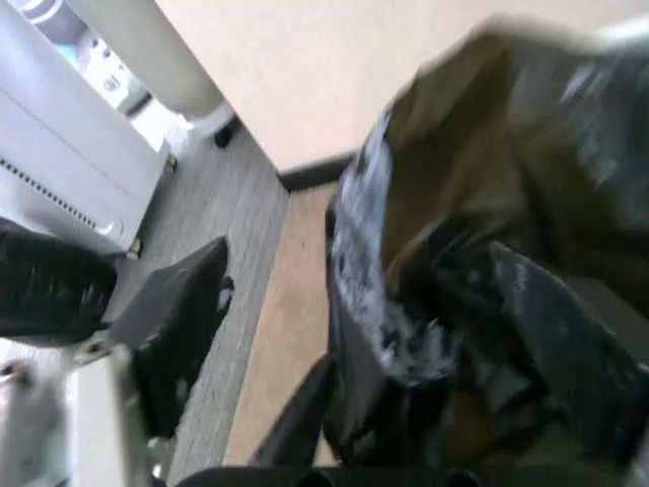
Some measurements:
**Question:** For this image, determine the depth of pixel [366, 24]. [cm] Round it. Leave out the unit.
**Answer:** 48

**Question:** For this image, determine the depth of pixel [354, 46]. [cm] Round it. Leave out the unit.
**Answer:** 51

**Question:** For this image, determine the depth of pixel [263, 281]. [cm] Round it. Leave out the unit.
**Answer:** 74

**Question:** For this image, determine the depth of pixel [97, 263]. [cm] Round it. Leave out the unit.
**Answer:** 107

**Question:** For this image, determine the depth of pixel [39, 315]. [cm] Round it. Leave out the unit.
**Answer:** 93

